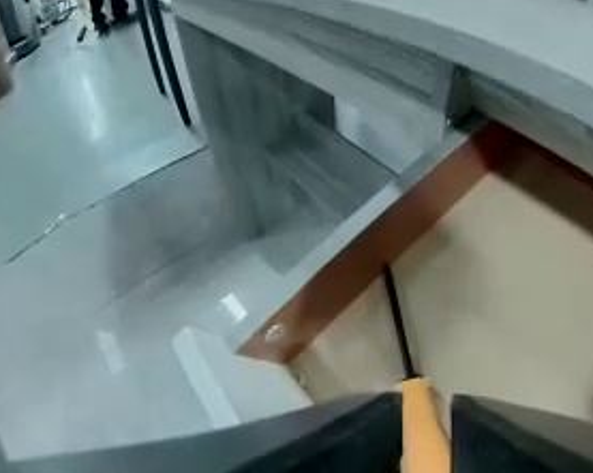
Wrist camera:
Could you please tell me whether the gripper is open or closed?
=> Slightly open, nearly closed.
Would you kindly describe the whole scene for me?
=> The camera looks down at an open drawer beneath a grey work surface, with a tool that has an orange handle and a dark shaft inside it. The dark gripper fingers are at the bottom edge of the view, by the tool's handle. Beyond the drawer is a pale, shiny floor, and part of a person's dark-clothed legs can be seen in the background.
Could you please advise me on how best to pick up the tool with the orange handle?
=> Grip it firmly around the orange handle rather than by the thin dark shaft, and lift it clear of the drawer's sides.
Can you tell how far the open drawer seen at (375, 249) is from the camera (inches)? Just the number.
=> 7.5
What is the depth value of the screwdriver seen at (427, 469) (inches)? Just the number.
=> 5.3
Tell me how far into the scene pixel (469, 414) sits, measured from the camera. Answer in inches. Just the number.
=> 3.0
